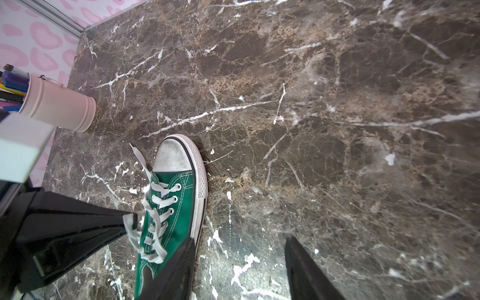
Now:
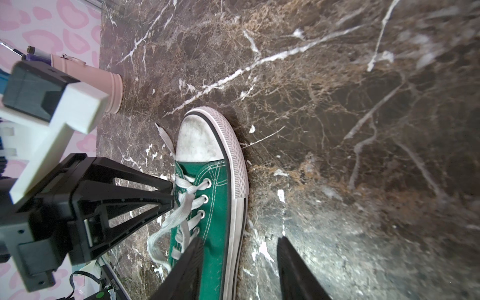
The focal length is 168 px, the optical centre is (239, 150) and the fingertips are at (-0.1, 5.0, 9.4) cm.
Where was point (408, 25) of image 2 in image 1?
[288, 105]
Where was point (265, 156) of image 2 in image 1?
[220, 169]
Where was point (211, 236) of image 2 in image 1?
[177, 227]
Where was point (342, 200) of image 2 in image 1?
[262, 194]
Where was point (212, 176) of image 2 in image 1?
[182, 182]
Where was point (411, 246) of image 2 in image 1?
[292, 215]
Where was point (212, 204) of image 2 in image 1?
[180, 202]
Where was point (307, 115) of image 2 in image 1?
[245, 144]
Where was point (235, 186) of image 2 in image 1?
[198, 189]
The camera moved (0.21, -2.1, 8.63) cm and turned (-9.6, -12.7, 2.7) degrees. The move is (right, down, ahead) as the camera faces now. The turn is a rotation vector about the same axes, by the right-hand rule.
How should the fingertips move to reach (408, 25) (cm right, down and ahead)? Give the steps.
In image 1: (288, 105)
Lens distortion: small
Without the rotation = (288, 105) rotated by (9.6, 12.7, -2.7) degrees = (334, 63)
Shift in x = 334 − 408 = -74 px
Pixels from centre = 334 − 239 = 95 px
Depth = (focal length × move right − pixels from centre × move ahead) ÷ shift = (168 × 0.21 − 95 × 8.63) ÷ (-74) = (35.28 − 819.85) ÷ (-74) = -784.57 ÷ (-74) = 10.6 cm
Right of the camera ≈ 10.7 cm
Down from the camera ≈ -7.4 cm
From the fingertips = (right, down, depth) − fingertips = (10.7, -7.4, 10.6) − (-0.1, 5.0, 9.4) = (10.8, -12.4, 1.2) cm
Between the fingers? no
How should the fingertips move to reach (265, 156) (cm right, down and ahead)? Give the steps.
In image 1: (220, 169)
Lens distortion: small, but non-square pixels can throw off triangulation
Depth by eye ≈ 16.8 cm
Right of the camera = (x − centre x) × depth ÷ focal length = (265 − 239) × 16.8 ÷ 168 = 2.6 cm
Down from the camera = (y − centre y) × depth ÷ focal length = (156 − 150) × 16.8 ÷ 168 = 0.6 cm
From the fingertips = (right, down, depth) − fingertips = (2.6, 0.6, 16.8) − (-0.1, 5.0, 9.4) = (2.7, -4.4, 7.4) cm
Between the fingers? no
